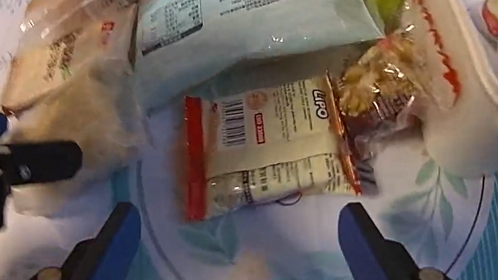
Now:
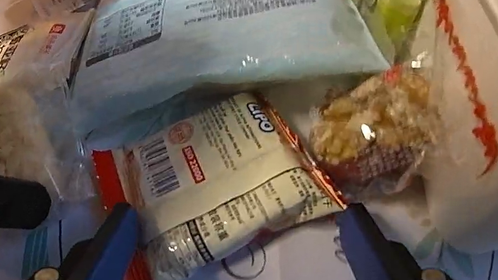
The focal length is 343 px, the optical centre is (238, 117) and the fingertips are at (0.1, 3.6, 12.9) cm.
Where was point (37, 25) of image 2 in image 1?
[88, 25]
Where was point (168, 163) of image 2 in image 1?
[241, 122]
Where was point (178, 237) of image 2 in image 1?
[233, 180]
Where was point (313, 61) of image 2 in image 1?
[324, 36]
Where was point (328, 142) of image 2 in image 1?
[348, 100]
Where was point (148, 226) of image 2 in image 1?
[212, 166]
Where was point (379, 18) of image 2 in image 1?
out of view
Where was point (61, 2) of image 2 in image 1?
[109, 5]
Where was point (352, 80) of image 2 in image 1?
[358, 49]
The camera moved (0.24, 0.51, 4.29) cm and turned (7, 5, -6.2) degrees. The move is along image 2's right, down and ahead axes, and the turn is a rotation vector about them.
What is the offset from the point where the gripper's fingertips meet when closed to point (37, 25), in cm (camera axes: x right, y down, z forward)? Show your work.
Same point in image 1: (88, 25)
Lens distortion: too large to triangulate
Depth by eye ≈ 17.1 cm
Right of the camera ≈ -11.8 cm
Down from the camera ≈ -5.4 cm
Offset = (right, down, depth) - fingertips = (-11.8, -5.4, 17.1) - (0.1, 3.6, 12.9) = (-11.9, -9.0, 4.2) cm
Would closing now pinch that exact spot? no
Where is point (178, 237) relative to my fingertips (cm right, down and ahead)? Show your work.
Same point in image 1: (233, 180)
Lens distortion: too large to triangulate
Depth by eye ≈ 11.5 cm
Right of the camera ≈ -2.2 cm
Down from the camera ≈ 4.3 cm
Offset = (right, down, depth) - fingertips = (-2.2, 4.3, 11.5) - (0.1, 3.6, 12.9) = (-2.3, 0.7, -1.4) cm
Would closing now pinch that exact spot? maybe
